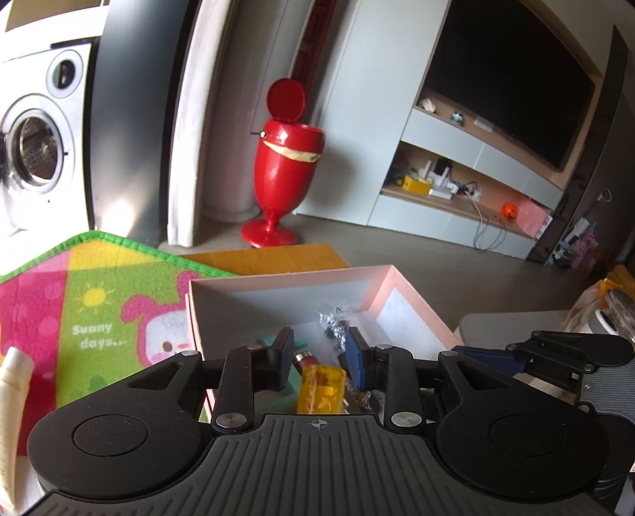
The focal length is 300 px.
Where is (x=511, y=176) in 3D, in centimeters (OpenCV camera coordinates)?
(138.4, -60.4, 172.9)

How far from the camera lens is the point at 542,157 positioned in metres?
1.762

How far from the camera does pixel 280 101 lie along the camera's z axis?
108.0cm

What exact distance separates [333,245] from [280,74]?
34.24 inches

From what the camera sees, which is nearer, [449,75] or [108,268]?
[108,268]

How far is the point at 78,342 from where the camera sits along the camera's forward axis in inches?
7.39

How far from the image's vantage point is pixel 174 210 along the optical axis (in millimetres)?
1045

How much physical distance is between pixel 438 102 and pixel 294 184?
1089mm

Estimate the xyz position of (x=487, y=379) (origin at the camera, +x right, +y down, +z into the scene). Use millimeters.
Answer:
(50, 35, 72)

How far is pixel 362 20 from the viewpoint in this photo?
3.481ft

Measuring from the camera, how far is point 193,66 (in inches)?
29.25

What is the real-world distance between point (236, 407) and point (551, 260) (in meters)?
3.444

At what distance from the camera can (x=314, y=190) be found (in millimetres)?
1588

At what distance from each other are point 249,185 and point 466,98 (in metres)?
1.371

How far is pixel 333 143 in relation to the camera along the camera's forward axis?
1441mm

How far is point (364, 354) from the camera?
10.6 centimetres

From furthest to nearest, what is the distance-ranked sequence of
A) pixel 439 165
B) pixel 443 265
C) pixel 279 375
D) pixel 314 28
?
pixel 439 165
pixel 443 265
pixel 314 28
pixel 279 375

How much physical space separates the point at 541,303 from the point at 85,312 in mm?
2481

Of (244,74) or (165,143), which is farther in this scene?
(244,74)

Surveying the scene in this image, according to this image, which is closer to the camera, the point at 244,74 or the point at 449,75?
the point at 244,74

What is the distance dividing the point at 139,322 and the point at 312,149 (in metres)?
0.931

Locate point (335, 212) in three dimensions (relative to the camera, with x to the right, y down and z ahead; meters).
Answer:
(0.104, -0.281, 1.690)

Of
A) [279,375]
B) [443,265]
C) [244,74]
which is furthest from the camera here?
[443,265]
